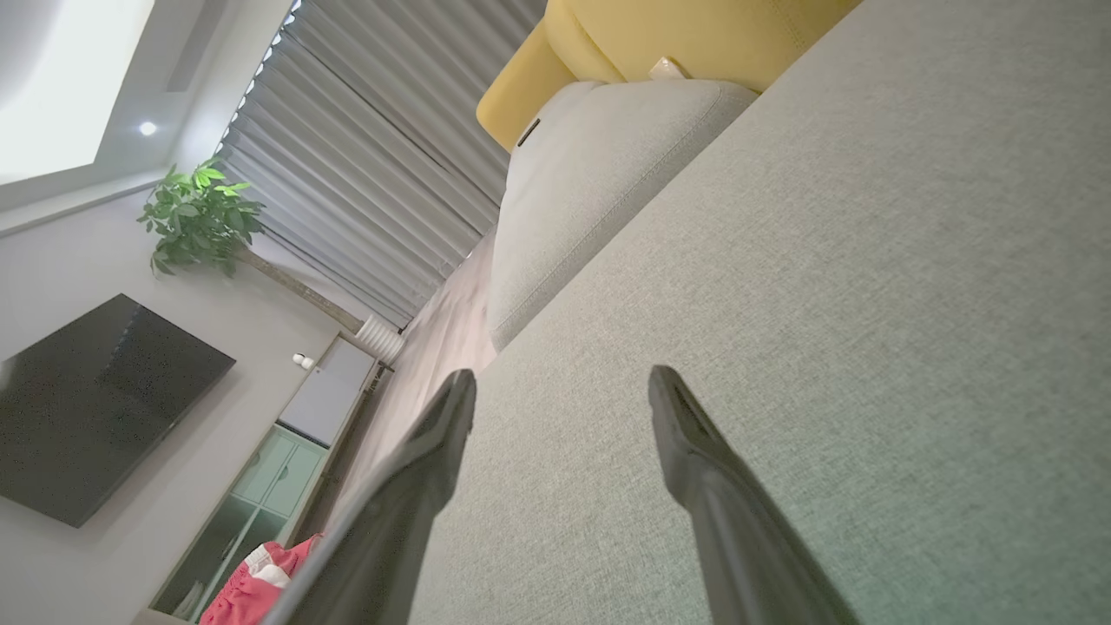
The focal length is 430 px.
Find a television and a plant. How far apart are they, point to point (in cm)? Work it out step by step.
Television: at (95, 408), depth ≈ 197.8 cm
Plant: at (195, 218), depth ≈ 284.6 cm
Gap in the image plane ≈ 120.3 cm
Depth gap = 284.6 − 197.8 = 86.8 cm
Distance = √(gap in the image plane² + depth gap²) = √(120.3² + 86.8²) = 148.3 cm
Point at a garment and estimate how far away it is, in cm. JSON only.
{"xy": [256, 590], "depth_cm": 38.8}
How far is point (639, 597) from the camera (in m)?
0.18
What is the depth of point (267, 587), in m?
0.39
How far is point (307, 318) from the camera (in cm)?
352.9
